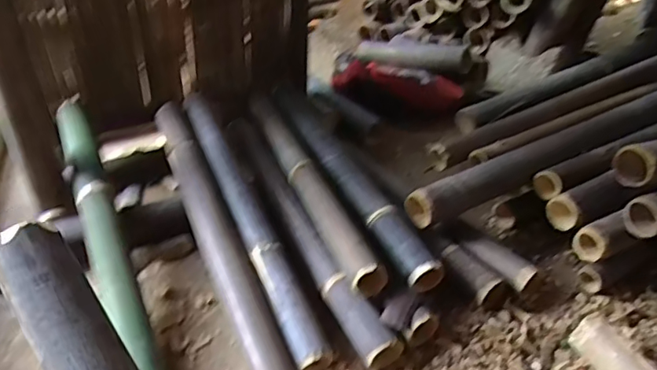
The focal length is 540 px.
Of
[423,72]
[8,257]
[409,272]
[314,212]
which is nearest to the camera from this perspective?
[8,257]

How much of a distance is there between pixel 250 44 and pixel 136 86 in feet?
0.92

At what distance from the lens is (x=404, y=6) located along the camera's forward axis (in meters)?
1.68

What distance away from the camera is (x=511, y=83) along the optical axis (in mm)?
1507

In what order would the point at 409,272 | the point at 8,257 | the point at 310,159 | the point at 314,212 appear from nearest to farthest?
the point at 8,257 < the point at 409,272 < the point at 314,212 < the point at 310,159

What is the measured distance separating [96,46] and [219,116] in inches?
11.14

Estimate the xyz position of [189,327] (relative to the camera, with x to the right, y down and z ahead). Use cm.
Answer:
(-22.2, 22.7, 85.9)

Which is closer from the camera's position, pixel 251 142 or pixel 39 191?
pixel 39 191

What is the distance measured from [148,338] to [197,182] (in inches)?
11.76

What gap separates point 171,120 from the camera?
3.524ft

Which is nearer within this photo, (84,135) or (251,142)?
(84,135)

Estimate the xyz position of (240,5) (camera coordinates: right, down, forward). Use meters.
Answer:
(-0.200, -0.404, 1.215)

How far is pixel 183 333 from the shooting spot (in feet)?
2.78

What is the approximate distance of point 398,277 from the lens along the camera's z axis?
870 mm

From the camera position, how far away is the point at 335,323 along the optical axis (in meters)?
0.85

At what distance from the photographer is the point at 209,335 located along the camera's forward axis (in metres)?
0.85

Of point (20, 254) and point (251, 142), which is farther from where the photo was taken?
point (251, 142)

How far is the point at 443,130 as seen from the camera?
1368 mm

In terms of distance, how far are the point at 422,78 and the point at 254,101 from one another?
0.46 m

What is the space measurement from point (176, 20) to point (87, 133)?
0.33 metres

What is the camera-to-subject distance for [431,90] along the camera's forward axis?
141.5 centimetres

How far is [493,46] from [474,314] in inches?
37.53

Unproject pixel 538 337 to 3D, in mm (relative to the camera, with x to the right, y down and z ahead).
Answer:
(327, 237, 837)
